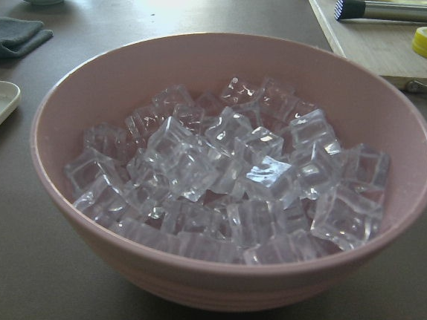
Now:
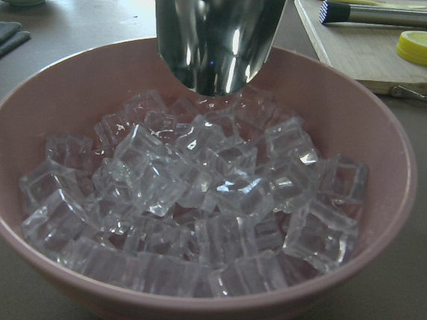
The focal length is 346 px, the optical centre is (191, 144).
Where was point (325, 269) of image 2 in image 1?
[351, 248]
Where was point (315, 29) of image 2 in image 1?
[331, 25]
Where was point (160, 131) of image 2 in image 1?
[189, 122]
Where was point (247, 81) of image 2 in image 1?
moved
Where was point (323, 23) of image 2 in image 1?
[338, 19]
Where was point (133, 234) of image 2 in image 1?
[168, 219]
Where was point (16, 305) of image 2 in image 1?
[59, 284]
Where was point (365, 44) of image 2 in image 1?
[381, 40]
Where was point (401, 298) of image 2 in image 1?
[420, 282]
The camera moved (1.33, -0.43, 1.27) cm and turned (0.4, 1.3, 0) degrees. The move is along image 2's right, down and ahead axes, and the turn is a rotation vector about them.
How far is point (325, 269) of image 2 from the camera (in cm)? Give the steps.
In image 1: (351, 248)
Lens distortion: small
Corrected for the turn = (351, 248) rotated by (-0.4, -1.3, 0) degrees = (342, 250)
Parallax in y = 250 - 269 = -19 px
Pixels from centre = 250 - 144 = 106 px
Depth = (focal length · move down - pixels from centre · move ahead) / parallax = (346 · (-0.43) - 106 · 1.27) / (-19) = (-148.78 - 134.62) / (-19) = -283.4 / (-19) = 14.9 cm
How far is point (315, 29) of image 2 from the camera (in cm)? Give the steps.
In image 1: (331, 25)
Lens distortion: small
Corrected for the turn = (331, 25) rotated by (-0.4, -1.3, 0) degrees = (322, 29)
Parallax in x = 322 - 315 = 7 px, too small to triangulate
Estimated depth ≈ 49.6 cm
